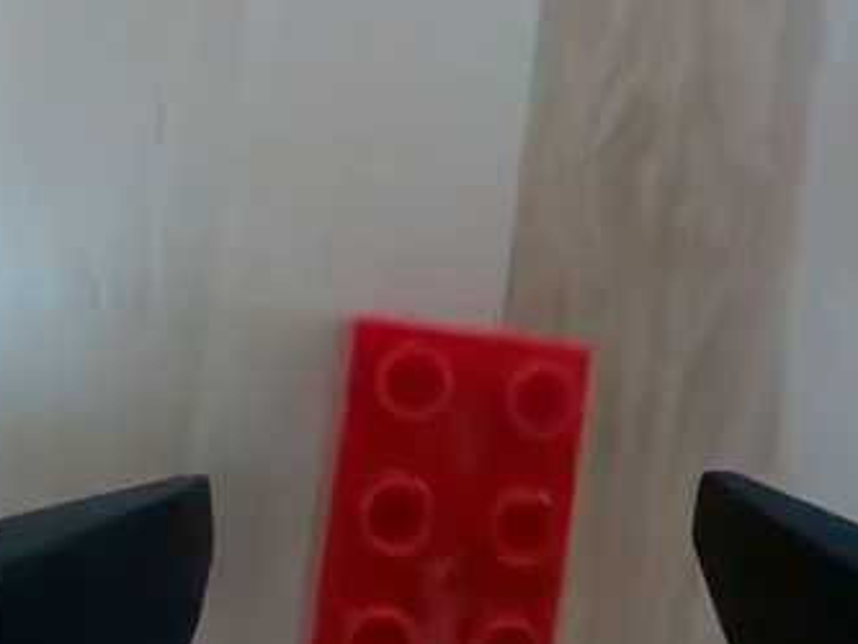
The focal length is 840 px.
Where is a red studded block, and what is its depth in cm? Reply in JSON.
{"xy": [436, 573], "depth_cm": 10.3}
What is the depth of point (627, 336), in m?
0.127
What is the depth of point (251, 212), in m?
0.117
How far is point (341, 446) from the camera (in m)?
0.102
